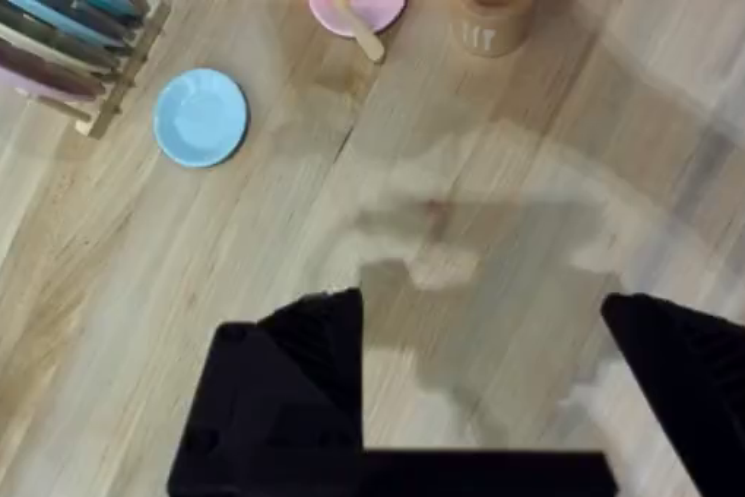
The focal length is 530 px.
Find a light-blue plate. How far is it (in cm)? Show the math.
Location: (200, 111)
Opposite edges: (165, 152), (235, 83)
Size in the image = √((235 - 165)² + (152 - 83)²) = 98 px
Actual size ≈ 7.9 cm
Depth = focal length × actual size / size in the image = 530 × 7.9 / 98 = 42.7 cm
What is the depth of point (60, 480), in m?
0.448
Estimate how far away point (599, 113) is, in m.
0.385
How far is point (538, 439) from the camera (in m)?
0.386
